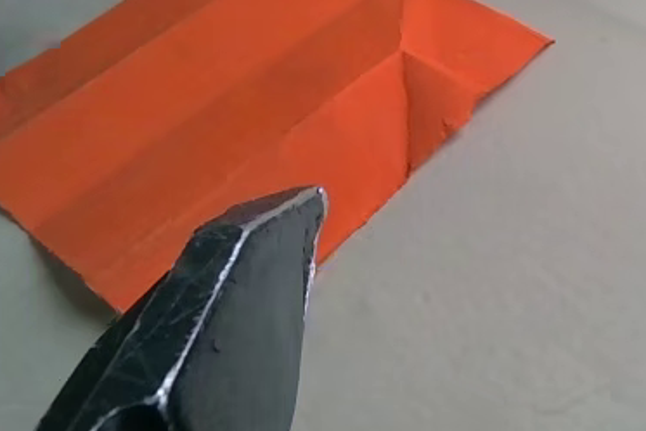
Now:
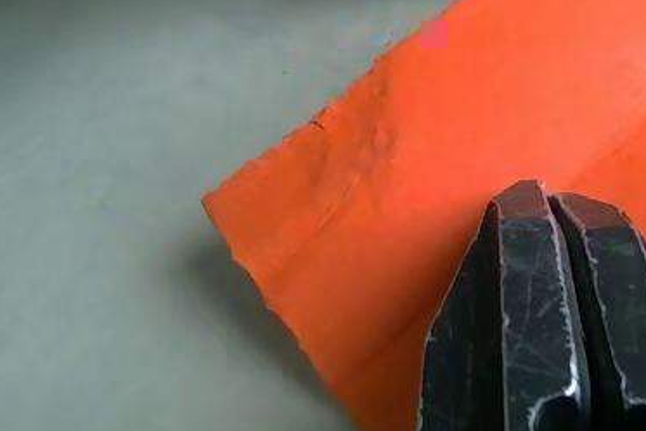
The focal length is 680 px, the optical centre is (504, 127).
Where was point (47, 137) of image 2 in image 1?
out of view
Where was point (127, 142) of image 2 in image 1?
out of view
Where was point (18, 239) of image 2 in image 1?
out of view
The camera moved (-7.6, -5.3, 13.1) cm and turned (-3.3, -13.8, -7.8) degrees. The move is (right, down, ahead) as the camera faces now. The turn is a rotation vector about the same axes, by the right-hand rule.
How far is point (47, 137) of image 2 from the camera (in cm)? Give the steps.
Match in image 1: out of view, so can't triangulate
Depth ≈ 14.3 cm
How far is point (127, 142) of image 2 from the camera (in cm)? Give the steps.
Match in image 1: out of view, so can't triangulate
Depth ≈ 14.1 cm
